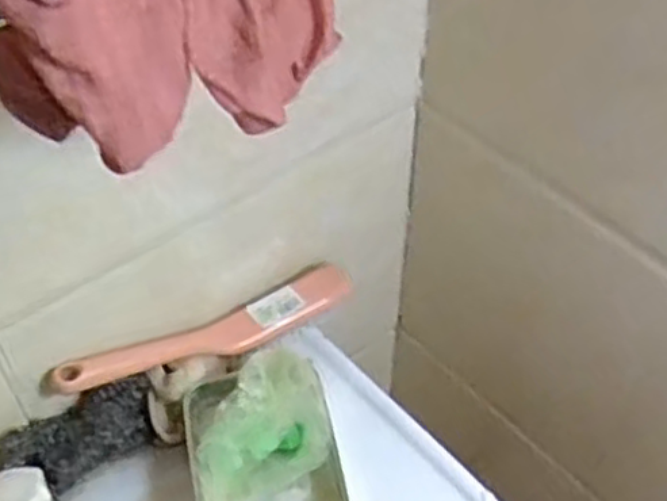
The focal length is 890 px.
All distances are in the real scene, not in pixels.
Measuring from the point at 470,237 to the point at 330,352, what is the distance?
5.95 inches

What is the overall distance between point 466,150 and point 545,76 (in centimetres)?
10.8

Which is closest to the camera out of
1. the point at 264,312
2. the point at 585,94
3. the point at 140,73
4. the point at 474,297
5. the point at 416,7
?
the point at 140,73

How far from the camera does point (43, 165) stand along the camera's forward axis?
0.512 m

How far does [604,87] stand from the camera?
0.545 meters

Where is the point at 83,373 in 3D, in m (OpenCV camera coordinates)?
(-0.168, 0.082, 0.606)

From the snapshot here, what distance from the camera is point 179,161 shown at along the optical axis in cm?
55.5

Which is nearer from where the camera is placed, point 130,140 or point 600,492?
point 130,140

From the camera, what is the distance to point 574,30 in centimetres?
54.2

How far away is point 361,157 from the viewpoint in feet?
2.272

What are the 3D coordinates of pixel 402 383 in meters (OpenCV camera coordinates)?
(0.073, 0.142, 0.943)

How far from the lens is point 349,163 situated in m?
0.689

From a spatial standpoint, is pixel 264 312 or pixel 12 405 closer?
pixel 12 405

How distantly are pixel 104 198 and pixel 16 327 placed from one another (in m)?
0.100

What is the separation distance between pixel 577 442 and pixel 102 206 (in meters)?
0.467

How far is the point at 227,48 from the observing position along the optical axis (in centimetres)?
36.4

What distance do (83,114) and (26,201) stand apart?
0.194 meters

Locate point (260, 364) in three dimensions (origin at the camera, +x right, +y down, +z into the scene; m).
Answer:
(-0.050, 0.079, 0.615)

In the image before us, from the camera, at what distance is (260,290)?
69.7 centimetres

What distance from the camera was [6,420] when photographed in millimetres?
602

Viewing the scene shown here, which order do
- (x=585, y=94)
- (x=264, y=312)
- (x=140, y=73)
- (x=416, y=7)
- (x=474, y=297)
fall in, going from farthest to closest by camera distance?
(x=474, y=297), (x=264, y=312), (x=416, y=7), (x=585, y=94), (x=140, y=73)

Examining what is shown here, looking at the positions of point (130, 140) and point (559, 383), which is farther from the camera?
point (559, 383)

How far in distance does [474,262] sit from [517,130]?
16.0 cm
